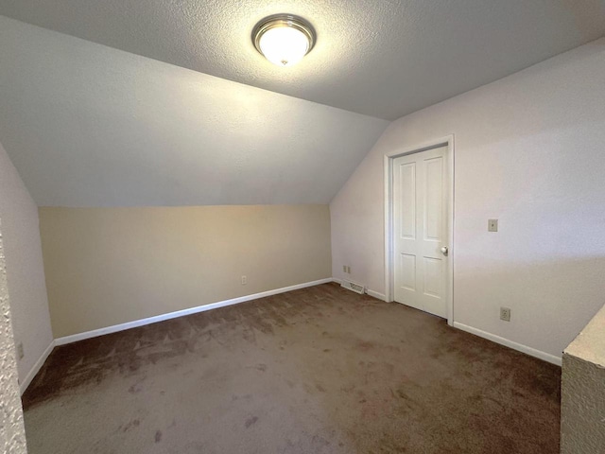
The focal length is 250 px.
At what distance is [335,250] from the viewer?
14.4 feet

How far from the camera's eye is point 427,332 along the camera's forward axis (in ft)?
8.41

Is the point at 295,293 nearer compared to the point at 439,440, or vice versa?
the point at 439,440

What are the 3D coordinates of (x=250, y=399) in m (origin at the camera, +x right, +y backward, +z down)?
(-0.36, -1.74, 1.21)

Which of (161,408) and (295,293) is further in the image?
(295,293)

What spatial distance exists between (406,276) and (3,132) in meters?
4.13

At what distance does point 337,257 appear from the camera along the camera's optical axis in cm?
434

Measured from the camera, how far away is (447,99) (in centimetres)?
259

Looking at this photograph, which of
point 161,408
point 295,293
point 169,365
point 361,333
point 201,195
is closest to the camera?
point 161,408

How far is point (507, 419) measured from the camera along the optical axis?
59.5 inches

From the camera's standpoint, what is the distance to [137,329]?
9.34ft

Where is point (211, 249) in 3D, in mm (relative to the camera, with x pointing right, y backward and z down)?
(-1238, -3375, 301)

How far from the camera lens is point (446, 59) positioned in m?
1.90

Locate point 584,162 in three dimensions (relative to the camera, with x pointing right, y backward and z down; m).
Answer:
(2.08, -1.84, -0.48)

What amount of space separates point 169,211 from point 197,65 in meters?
1.80

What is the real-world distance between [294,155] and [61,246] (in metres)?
2.69

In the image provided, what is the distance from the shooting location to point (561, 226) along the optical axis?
1.95 metres

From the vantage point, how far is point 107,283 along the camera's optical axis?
2768 millimetres

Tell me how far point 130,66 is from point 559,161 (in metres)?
3.33

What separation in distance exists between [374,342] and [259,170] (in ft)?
7.75

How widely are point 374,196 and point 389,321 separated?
1.64 m

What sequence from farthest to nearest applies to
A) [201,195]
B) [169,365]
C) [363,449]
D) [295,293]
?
1. [295,293]
2. [201,195]
3. [169,365]
4. [363,449]
